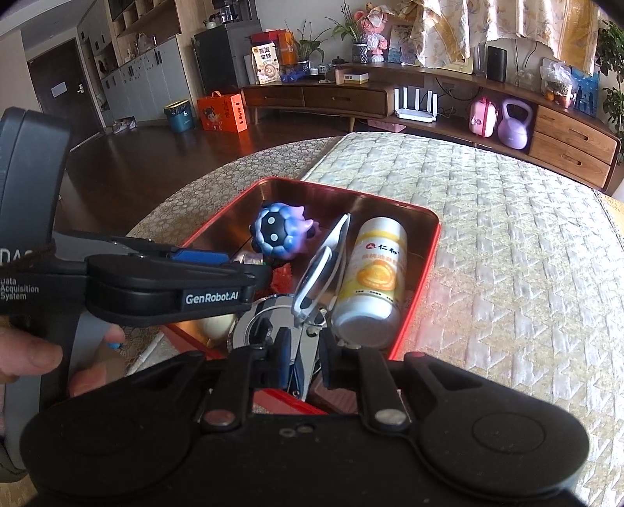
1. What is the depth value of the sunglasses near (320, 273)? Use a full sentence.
In camera coordinates, the sunglasses near (320, 273) has a depth of 19.0 cm.
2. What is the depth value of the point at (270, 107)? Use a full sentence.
In camera coordinates, the point at (270, 107) has a depth of 189.7 cm.
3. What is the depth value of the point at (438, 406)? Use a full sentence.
In camera coordinates, the point at (438, 406) has a depth of 5.6 cm.
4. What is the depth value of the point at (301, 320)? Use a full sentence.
In camera coordinates, the point at (301, 320) has a depth of 19.2 cm.
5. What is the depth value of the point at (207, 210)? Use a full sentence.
In camera coordinates, the point at (207, 210) has a depth of 38.7 cm.
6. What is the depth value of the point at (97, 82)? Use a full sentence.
In camera coordinates, the point at (97, 82) has a depth of 308.0 cm.
